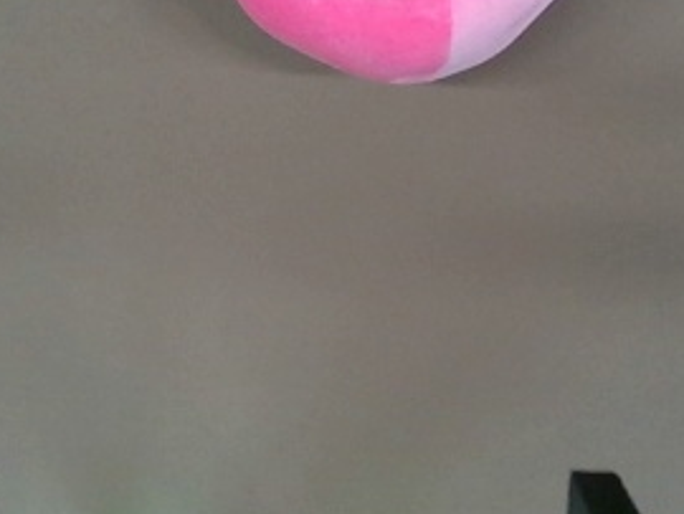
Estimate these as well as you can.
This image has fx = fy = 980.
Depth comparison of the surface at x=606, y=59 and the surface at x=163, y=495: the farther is the surface at x=163, y=495.
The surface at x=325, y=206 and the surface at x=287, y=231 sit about 0.030 meters from each other.
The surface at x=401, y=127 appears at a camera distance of 0.595 meters.
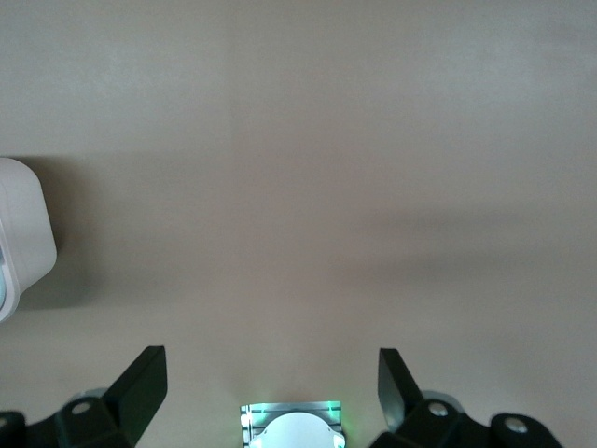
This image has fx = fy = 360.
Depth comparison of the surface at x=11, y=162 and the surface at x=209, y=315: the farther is the surface at x=209, y=315.
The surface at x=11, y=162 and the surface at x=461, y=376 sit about 0.852 meters from each other.
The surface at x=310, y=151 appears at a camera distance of 0.579 meters.
